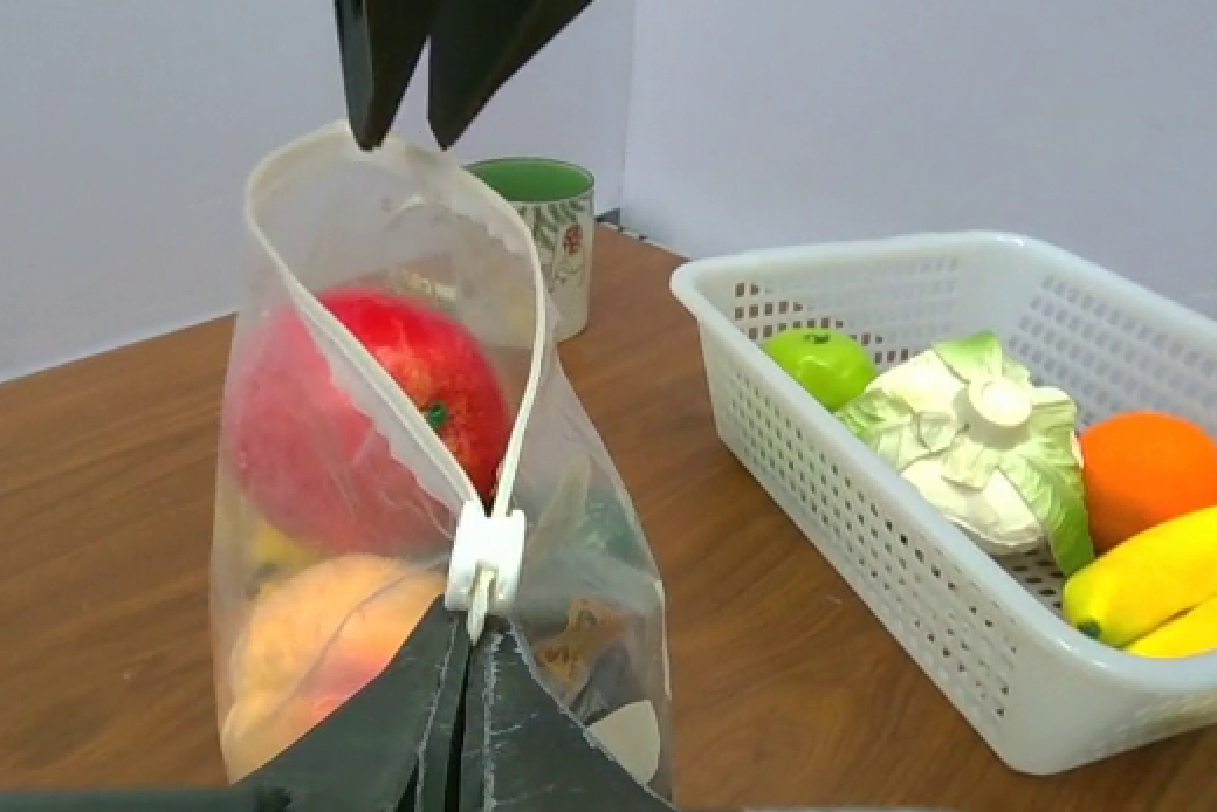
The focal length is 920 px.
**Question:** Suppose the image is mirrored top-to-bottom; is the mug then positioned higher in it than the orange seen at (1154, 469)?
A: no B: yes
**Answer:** A

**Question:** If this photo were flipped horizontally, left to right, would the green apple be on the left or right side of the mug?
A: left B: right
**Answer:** A

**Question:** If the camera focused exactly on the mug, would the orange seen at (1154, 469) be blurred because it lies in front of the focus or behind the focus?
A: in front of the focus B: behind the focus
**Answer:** A

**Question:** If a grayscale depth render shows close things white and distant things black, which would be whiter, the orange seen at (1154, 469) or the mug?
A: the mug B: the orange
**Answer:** B

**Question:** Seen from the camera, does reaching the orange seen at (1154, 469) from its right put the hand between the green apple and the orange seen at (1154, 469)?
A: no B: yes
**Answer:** A

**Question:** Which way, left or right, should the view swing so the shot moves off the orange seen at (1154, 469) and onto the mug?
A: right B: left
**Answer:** B

